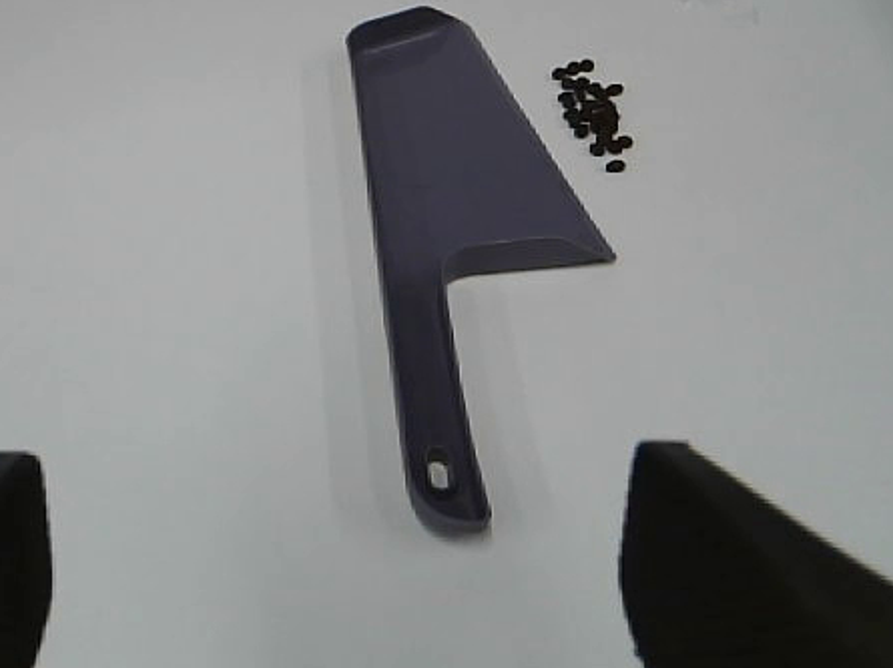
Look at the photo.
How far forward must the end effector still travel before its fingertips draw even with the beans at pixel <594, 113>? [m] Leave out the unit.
0.406
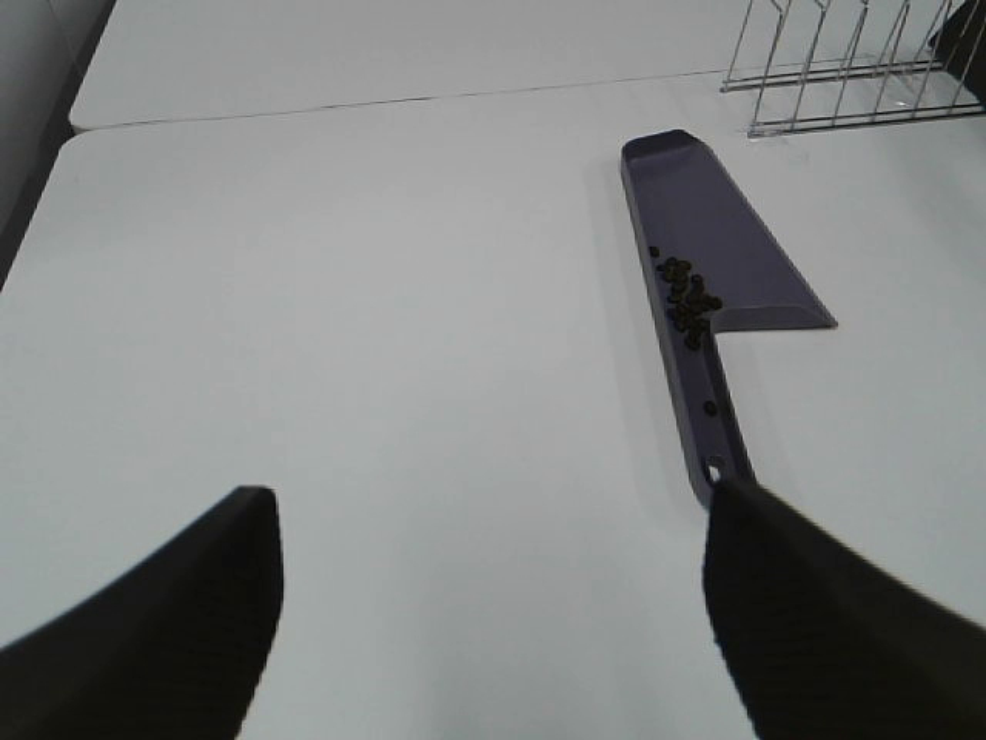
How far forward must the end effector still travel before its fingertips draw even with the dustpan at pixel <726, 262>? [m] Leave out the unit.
0.379
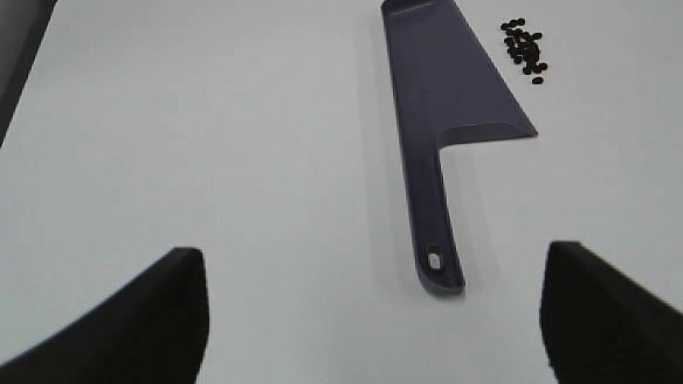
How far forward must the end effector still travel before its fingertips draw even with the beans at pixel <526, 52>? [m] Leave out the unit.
0.404
